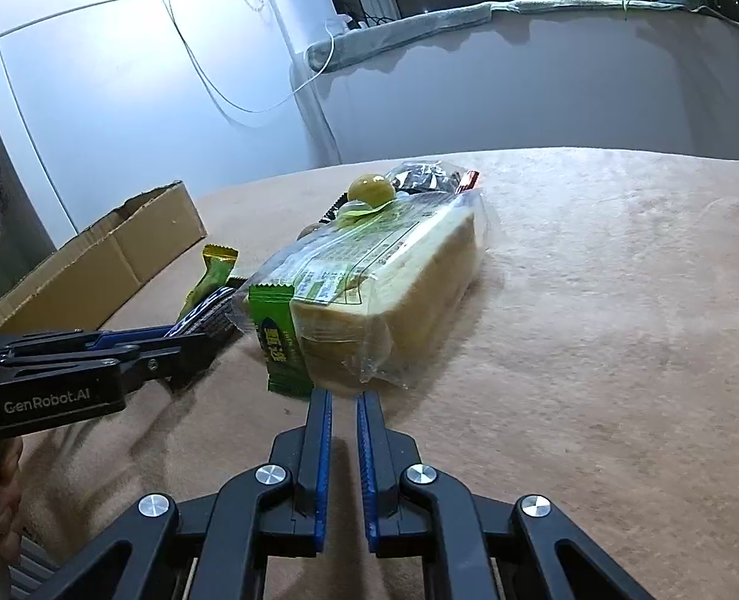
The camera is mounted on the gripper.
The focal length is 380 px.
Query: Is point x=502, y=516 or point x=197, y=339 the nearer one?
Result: Point x=502, y=516.
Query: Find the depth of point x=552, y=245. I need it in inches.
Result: 7 inches.
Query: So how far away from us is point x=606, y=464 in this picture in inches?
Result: 4 inches.
